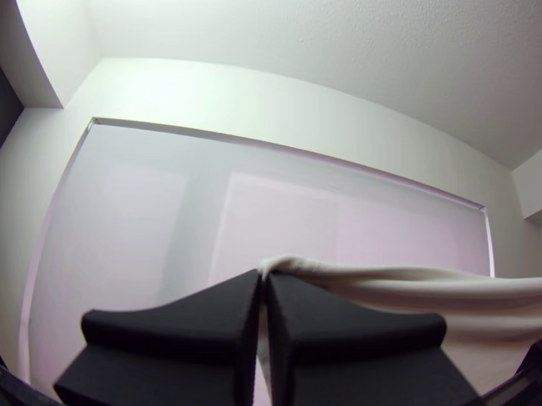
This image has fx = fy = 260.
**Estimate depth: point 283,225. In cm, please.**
around 79.7 cm

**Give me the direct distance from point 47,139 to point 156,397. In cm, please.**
around 126.5 cm

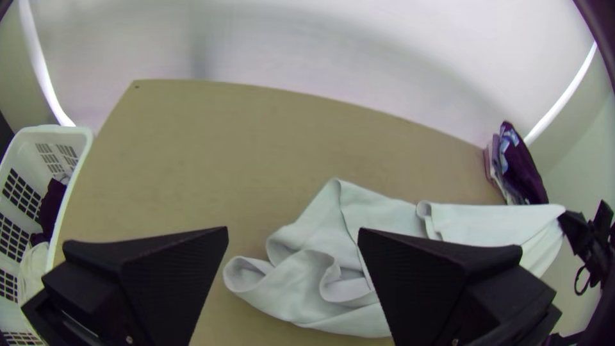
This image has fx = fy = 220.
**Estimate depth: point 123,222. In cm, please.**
around 21.5 cm

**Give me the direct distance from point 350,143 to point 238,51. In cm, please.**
around 28.9 cm

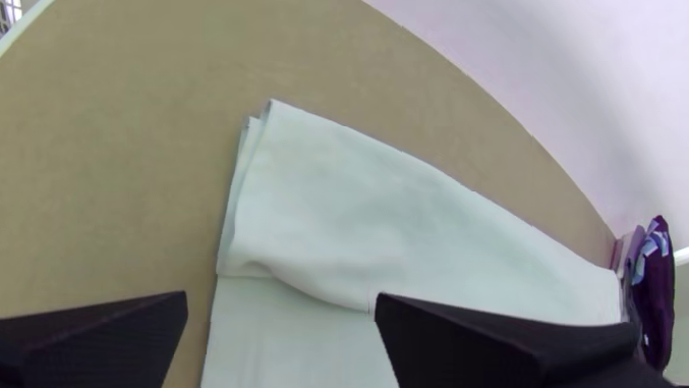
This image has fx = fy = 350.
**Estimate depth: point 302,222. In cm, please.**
around 23.6 cm

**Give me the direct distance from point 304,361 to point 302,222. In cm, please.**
around 9.3 cm

